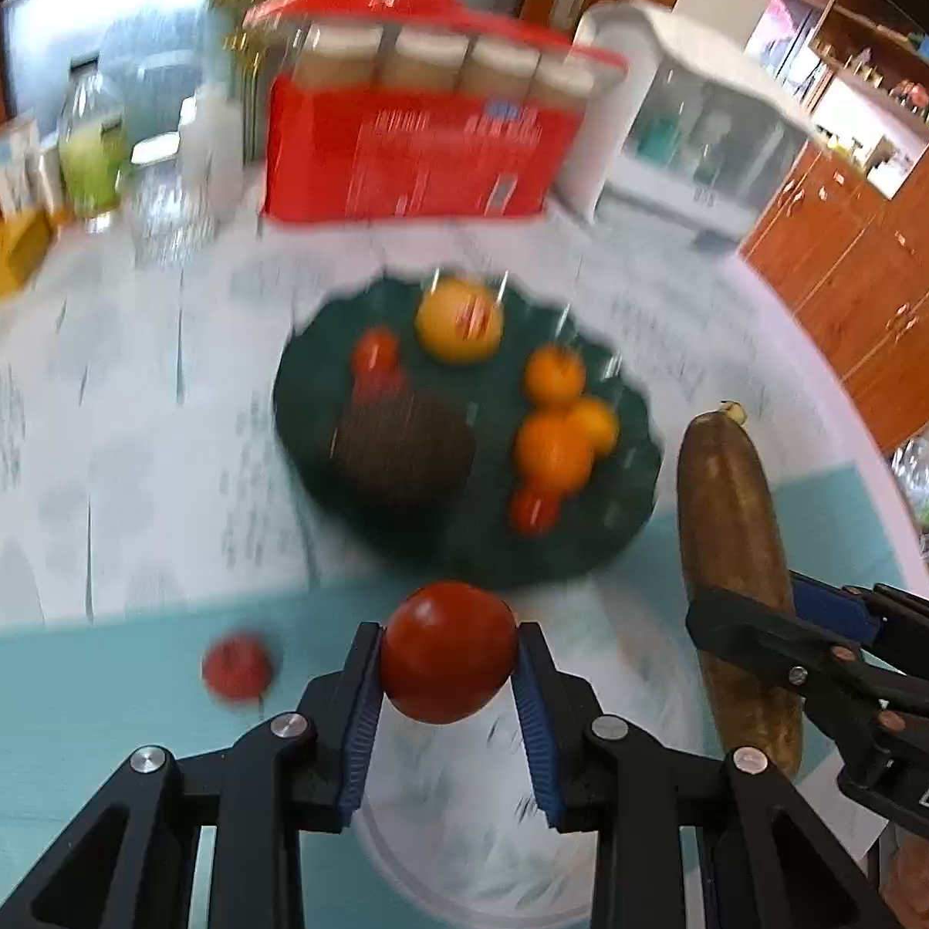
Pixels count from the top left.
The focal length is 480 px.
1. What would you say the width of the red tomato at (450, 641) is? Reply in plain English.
I'd estimate 3.3 centimeters.
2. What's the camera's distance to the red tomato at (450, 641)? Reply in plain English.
Close to 10.7 centimeters.
